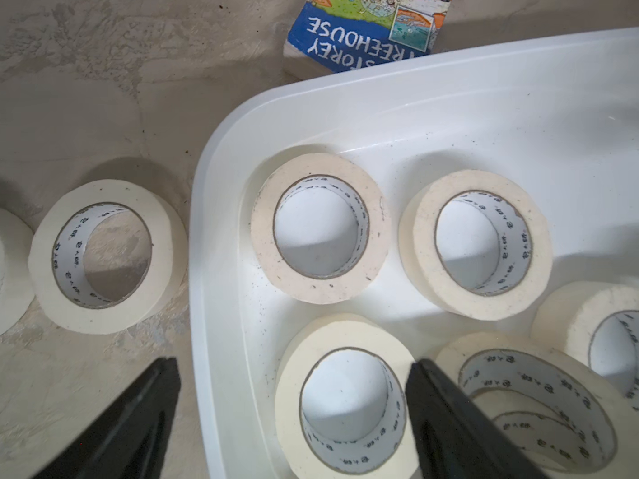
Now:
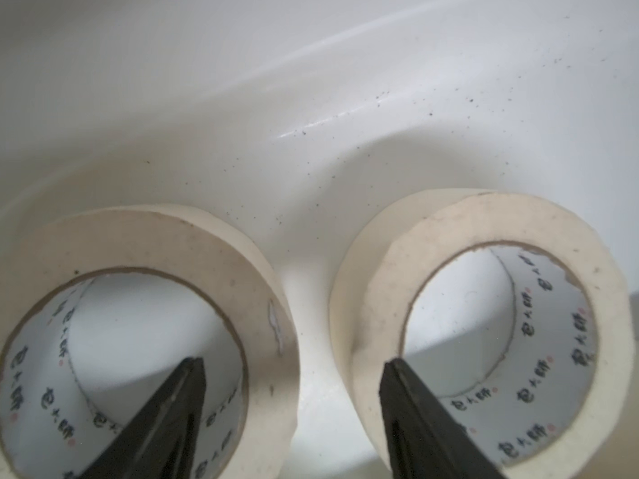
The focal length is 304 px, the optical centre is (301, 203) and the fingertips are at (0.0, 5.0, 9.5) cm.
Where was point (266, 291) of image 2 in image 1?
[379, 193]
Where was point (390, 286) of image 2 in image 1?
[431, 201]
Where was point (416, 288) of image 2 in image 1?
[443, 203]
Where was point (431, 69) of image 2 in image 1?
[453, 125]
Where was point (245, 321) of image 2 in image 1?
[370, 203]
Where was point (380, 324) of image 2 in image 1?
[426, 215]
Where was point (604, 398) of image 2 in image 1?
[538, 273]
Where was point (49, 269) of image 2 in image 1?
[300, 170]
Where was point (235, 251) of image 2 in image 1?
[369, 176]
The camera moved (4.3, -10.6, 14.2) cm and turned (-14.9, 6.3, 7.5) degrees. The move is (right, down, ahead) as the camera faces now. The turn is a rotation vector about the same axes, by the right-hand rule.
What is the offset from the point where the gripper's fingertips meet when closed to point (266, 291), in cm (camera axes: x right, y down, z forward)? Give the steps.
Match in image 1: (379, 193)
Lens distortion: small
With the camera's turn undone = (379, 193) rotated by (14.9, -6.3, -7.5) degrees = (340, 104)
Disparity in y = 104 − 291 = -187 px
Pixels from centre = 104 − 203 = -99 px
Depth = (focal length × move down − pixels from centre × move ahead) / disparity = (304 × (-10.6) − (-99) × 14.2) / (-187) = (-3222.4 − (-1405.8)) / (-187) = -1816.6 / (-187) = 9.7 cm
Right of the camera ≈ -1.1 cm
Down from the camera ≈ 2.6 cm
Offset = (right, down, depth) − fingertips = (-1.1, 2.6, 9.7) − (0.0, 5.0, 9.5) = (-1.1, -2.4, 0.2) cm
Would closing now pinch that exact spot? no
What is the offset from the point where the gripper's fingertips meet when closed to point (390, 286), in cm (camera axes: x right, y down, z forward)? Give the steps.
Match in image 1: (431, 201)
Lens distortion: small
With the camera's turn undone = (431, 201) rotated by (14.9, -6.3, -7.5) degrees = (391, 107)
Disparity in y = 107 − 286 = -179 px
Pixels from centre = 107 − 203 = -96 px
Depth = (focal length × move down − pixels from centre × move ahead) / disparity = (304 × (-10.6) − (-96) × 14.2) / (-179) = (-3222.4 − (-1363.2)) / (-179) = -1859.2 / (-179) = 10.4 cm
Right of the camera ≈ 3.1 cm
Down from the camera ≈ 2.7 cm
Offset = (right, down, depth) − fingertips = (3.1, 2.7, 10.4) − (0.0, 5.0, 9.5) = (3.1, -2.3, 0.9) cm
Would closing now pinch that exact spot? no
